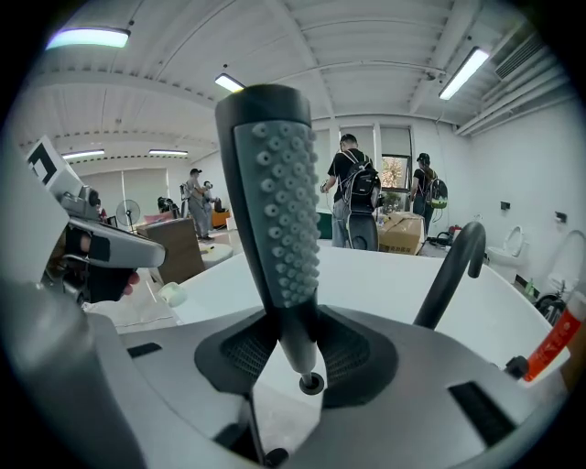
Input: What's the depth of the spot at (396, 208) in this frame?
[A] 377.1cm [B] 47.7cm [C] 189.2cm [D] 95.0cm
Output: [A] 377.1cm
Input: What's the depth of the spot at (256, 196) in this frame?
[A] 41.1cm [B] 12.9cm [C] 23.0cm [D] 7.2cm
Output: [D] 7.2cm
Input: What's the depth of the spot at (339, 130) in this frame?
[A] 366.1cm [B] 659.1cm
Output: [A] 366.1cm
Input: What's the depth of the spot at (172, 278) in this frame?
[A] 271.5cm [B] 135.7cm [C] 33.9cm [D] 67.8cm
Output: [B] 135.7cm
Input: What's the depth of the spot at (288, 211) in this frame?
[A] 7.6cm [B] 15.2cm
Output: [A] 7.6cm
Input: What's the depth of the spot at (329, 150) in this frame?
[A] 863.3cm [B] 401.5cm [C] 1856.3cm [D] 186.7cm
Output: [B] 401.5cm
